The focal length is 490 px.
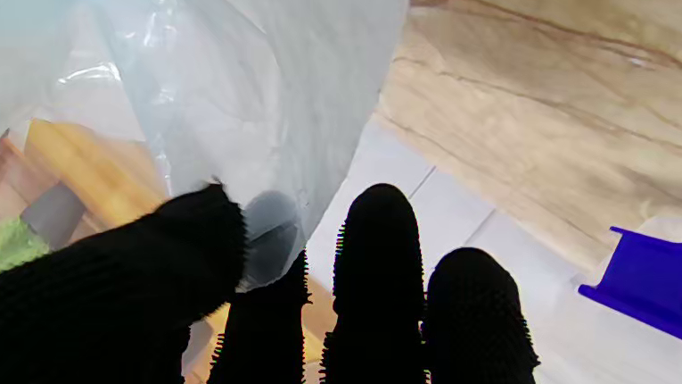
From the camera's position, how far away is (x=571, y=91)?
192 millimetres

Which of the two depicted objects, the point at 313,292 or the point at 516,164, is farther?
the point at 313,292

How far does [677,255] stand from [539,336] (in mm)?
190

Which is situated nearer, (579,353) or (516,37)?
(516,37)

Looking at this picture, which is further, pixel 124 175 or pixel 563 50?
pixel 124 175

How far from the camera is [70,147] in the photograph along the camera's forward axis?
416mm

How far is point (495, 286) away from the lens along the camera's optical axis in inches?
4.52

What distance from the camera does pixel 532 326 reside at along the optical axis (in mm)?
353

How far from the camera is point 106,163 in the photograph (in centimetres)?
41.1

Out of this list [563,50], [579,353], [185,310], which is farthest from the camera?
[579,353]

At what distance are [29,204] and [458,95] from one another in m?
0.37

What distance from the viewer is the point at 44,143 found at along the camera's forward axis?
1.372 ft

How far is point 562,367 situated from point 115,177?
1.213 ft

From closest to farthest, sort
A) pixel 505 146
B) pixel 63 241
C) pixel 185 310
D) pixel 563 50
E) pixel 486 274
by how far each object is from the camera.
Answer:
pixel 185 310 < pixel 486 274 < pixel 563 50 < pixel 505 146 < pixel 63 241

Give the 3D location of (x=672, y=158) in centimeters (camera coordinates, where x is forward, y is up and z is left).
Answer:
(18.7, 1.0, -10.6)

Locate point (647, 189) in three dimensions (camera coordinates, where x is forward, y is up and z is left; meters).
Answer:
(0.214, 0.000, -0.114)

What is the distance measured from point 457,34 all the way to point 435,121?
0.09 m

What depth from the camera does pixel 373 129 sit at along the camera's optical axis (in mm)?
385

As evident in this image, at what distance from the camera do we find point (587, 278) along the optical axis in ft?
1.14

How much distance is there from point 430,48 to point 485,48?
0.03 metres

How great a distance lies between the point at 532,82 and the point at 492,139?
6.5cm

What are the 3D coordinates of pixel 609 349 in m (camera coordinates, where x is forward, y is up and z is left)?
(0.344, -0.102, -0.168)

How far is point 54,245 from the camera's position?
38.2 cm
